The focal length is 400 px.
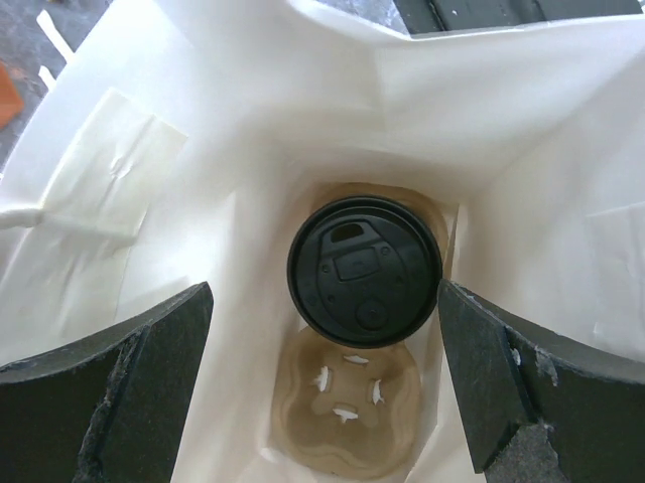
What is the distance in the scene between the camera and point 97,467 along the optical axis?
0.254 ft

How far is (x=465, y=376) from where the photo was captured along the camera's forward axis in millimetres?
121

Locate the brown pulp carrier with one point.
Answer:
[348,418]

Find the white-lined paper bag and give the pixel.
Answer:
(252, 131)

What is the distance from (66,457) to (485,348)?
96 mm

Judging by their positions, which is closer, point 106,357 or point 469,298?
point 106,357

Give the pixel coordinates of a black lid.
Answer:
(365, 270)

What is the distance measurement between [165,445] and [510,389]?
92mm

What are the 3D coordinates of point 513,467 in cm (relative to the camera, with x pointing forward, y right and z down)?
(9.0, 4.3, 5.2)

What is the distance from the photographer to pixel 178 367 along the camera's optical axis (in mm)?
118

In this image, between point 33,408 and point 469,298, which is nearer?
point 33,408

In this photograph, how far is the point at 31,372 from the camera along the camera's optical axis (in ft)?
0.229

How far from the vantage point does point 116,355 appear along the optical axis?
0.084 m

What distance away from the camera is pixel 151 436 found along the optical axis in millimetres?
100

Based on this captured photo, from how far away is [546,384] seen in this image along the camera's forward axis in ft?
0.251

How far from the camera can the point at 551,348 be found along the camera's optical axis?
8.5 cm

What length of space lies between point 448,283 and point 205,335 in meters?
0.090

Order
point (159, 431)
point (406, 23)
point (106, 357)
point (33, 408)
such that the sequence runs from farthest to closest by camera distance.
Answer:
point (406, 23), point (159, 431), point (106, 357), point (33, 408)

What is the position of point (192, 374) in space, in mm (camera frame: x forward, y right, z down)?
(131, -45, 44)
